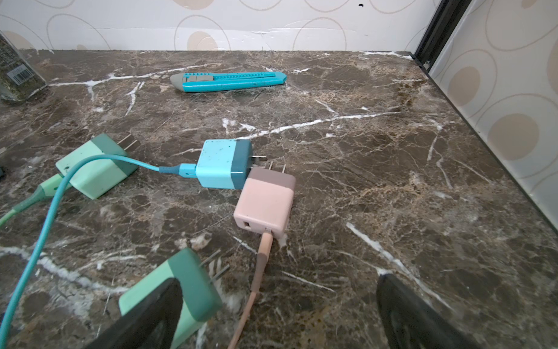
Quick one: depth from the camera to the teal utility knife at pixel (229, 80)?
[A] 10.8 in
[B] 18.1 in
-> A
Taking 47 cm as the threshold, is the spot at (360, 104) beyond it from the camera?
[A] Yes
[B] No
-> B
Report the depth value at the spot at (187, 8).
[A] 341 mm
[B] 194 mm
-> A
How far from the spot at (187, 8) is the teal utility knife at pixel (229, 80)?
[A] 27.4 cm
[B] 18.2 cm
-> B
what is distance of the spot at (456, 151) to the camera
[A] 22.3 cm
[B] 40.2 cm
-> A
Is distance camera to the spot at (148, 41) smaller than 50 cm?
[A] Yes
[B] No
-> A
